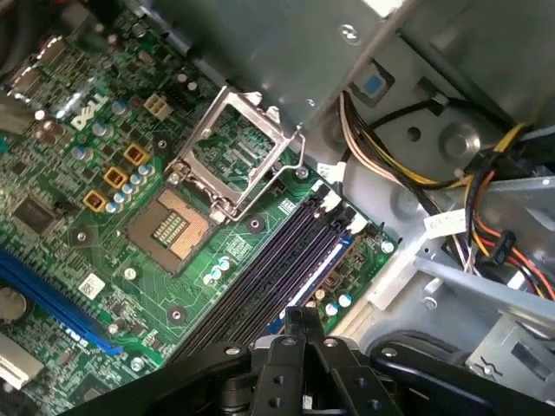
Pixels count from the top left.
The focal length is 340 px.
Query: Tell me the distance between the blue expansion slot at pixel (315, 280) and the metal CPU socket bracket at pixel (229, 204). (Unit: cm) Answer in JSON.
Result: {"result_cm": 6.8}
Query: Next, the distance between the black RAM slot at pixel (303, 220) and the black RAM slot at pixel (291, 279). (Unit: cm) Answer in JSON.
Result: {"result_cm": 3.7}
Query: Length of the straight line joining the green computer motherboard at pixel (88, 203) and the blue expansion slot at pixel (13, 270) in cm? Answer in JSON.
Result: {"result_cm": 5.7}
